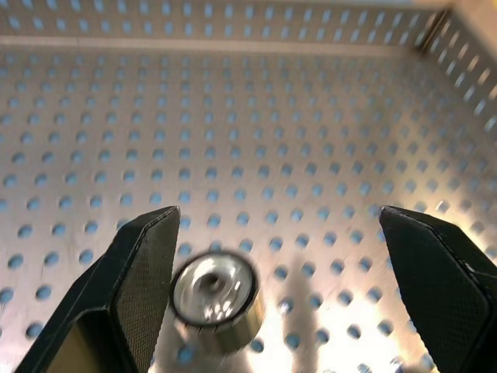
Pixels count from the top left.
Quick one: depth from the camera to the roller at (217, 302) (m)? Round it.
around 0.11 metres

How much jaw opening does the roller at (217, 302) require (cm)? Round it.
around 4 centimetres

